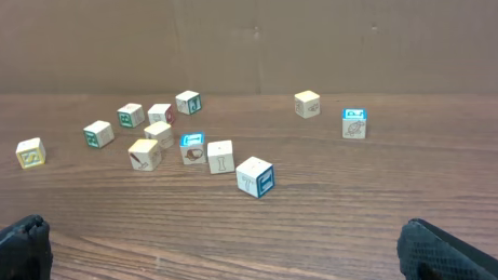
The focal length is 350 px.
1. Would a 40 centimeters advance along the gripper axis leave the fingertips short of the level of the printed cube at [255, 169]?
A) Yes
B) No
B
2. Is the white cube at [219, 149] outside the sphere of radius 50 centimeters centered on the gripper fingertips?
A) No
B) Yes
A
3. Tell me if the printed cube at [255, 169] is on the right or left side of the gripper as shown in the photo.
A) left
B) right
B
